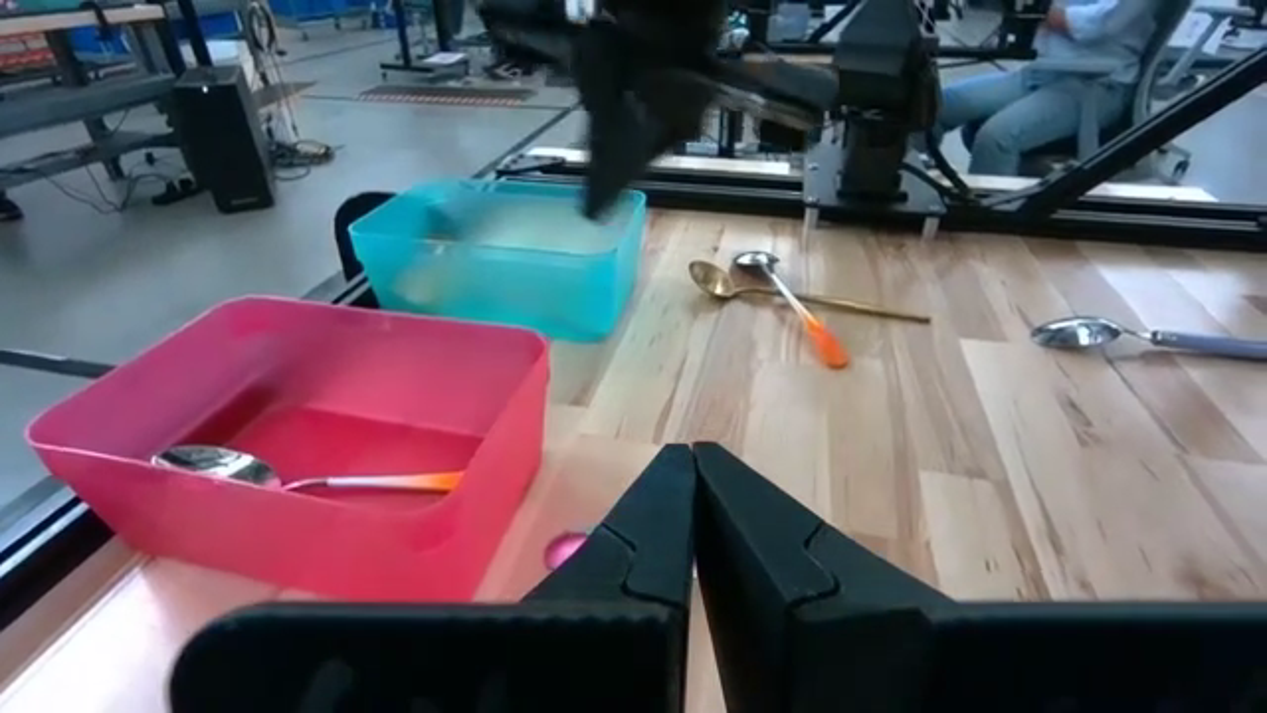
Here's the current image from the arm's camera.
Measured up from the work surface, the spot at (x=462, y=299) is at 2.0 cm.
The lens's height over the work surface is 22.6 cm.
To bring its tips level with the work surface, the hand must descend 15.0 cm.
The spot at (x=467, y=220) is 3.1 cm above the work surface.
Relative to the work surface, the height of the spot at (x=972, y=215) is 1.6 cm.
